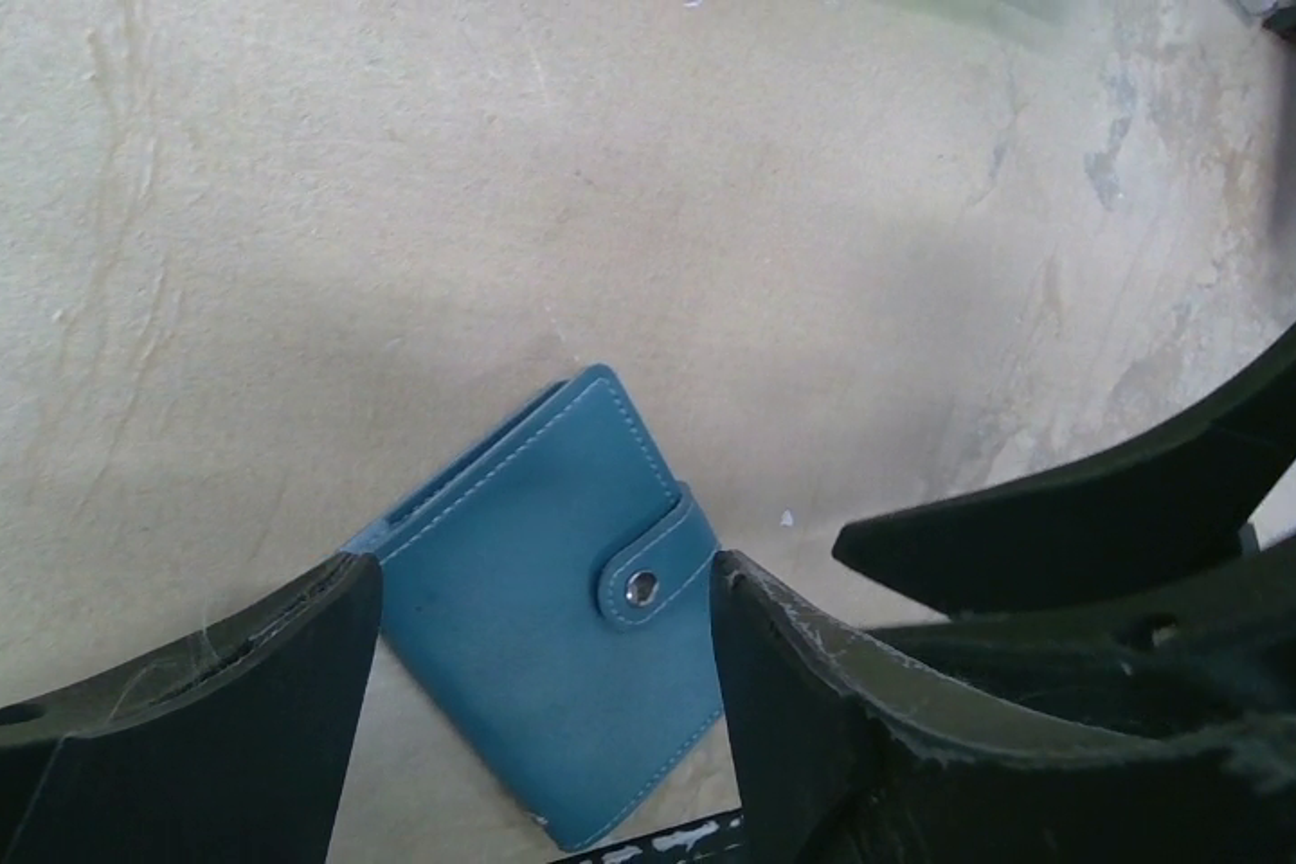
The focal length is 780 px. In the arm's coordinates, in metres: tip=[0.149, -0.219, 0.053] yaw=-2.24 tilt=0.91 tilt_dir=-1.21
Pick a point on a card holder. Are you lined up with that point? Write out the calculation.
Card holder: pixel (546, 549)
Where the gripper would land if it went straight down: (475, 542)
Offset right in the image ~ 0.018 m
Offset up in the image ~ -0.004 m
Image right, in the arm's axes = (cos(yaw), sin(yaw)) = (cos(-2.24), sin(-2.24)) = (-0.620, -0.784)
Image up, in the arm's axes = (-sin(yaw), cos(yaw)) = (0.784, -0.620)
Move = offset right * image right + offset up * image up = 0.018 * (-0.620, -0.784) + (-0.004) * (0.784, -0.620) = (-0.014, -0.012) m
Goal = tip + move = (0.149, -0.219) + (-0.014, -0.012) = (0.135, -0.231) m
Length of the move = sqrt((-0.014)**2 + (-0.012)**2) = 0.018 m
Lined up (within 0.02 m)? 0.018 < 0.02, so yes
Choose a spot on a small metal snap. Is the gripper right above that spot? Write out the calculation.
Small metal snap: pixel (641, 585)
Where the gripper would land if it went straight down: (475, 542)
Offset right in the image ~ 0.043 m
Offset up in the image ~ -0.016 m
Image right, in the arm's axes = (cos(yaw), sin(yaw)) = (cos(-2.24), sin(-2.24)) = (-0.620, -0.784)
Image up, in the arm's axes = (-sin(yaw), cos(yaw)) = (0.784, -0.620)
Move = offset right * image right + offset up * image up = 0.043 * (-0.620, -0.784) + (-0.016) * (0.784, -0.620) = (-0.039, -0.024) m
Goal = tip + move = (0.149, -0.219) + (-0.039, -0.024) = (0.110, -0.243) m
Length of the move = sqrt((-0.039)**2 + (-0.024)**2) = 0.046 m
Lined up (within 0.02 m)? 0.046 >= 0.02, so no
